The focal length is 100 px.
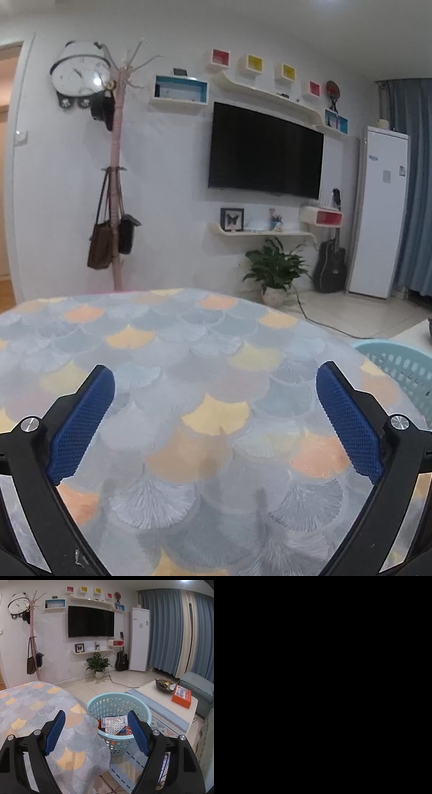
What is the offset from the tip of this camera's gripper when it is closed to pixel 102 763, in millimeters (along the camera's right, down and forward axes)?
(6, 136, 55)

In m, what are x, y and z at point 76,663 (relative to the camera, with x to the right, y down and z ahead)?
(-0.584, -0.468, 1.906)

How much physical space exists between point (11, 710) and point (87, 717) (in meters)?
0.268

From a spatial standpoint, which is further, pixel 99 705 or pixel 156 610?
pixel 156 610

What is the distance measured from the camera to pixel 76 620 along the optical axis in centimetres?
146.9

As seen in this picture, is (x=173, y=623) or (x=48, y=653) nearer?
(x=48, y=653)

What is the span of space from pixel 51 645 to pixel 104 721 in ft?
5.289

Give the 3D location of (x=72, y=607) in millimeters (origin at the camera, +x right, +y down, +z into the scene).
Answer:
(-560, -1396, 1300)

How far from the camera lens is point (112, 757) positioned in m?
0.425

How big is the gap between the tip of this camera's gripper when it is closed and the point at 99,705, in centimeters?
35.8

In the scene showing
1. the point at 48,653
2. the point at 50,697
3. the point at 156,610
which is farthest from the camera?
the point at 156,610

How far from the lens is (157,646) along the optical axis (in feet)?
7.610

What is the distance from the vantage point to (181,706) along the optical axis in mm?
783

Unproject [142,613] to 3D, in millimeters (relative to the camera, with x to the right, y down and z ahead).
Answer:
(903, -1758, 1877)

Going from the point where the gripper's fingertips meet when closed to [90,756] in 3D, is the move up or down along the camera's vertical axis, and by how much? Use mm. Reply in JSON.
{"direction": "down", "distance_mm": 98}

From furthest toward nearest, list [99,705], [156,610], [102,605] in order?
[156,610]
[102,605]
[99,705]

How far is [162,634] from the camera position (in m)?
2.075

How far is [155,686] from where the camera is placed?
1.114m

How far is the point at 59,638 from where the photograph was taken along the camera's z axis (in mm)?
1489

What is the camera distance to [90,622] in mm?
1649

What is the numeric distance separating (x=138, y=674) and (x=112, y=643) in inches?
40.19

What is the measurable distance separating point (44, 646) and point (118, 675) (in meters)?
1.721

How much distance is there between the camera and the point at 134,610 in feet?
6.172

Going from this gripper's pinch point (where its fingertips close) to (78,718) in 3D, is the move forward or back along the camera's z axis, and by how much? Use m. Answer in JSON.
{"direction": "forward", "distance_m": 0.108}

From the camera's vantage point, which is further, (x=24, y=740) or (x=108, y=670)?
(x=108, y=670)

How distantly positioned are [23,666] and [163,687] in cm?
203.1

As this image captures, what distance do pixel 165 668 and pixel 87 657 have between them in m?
1.983
